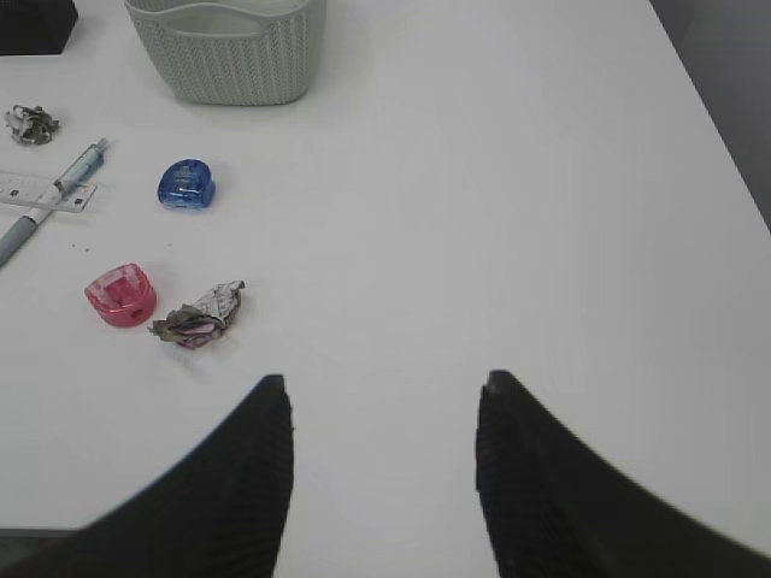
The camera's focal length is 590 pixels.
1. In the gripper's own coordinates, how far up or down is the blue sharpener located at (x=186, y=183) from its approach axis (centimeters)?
down by 5.4 centimeters
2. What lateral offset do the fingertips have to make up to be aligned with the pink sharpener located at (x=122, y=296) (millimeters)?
left by 163 millimeters
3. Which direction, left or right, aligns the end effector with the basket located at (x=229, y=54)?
left
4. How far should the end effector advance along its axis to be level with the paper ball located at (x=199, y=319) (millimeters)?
225 millimeters
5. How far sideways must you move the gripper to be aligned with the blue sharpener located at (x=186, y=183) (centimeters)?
left by 14.1 centimeters
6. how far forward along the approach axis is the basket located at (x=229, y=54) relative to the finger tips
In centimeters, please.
40.2 centimeters
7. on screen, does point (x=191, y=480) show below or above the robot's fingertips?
below
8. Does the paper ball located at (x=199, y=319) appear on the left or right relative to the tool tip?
left
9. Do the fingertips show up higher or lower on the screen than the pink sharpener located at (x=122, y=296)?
lower
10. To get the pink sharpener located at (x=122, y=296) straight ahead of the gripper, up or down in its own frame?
down
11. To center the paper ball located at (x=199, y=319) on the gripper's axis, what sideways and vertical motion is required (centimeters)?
left by 11.0 centimeters and down by 10.9 centimeters
